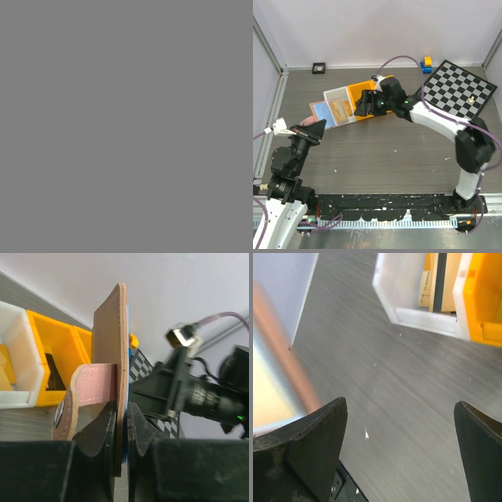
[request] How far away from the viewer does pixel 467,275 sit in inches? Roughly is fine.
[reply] 7
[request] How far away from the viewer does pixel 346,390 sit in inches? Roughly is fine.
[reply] 17
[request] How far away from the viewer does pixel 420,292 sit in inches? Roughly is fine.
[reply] 12
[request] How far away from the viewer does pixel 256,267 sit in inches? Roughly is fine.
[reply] 20
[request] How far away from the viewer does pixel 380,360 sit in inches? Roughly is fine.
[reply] 15
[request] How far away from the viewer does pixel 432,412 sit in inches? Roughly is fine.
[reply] 12
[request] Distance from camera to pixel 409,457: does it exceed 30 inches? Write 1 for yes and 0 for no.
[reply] 0
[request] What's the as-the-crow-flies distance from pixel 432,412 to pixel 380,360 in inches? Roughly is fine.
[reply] 5
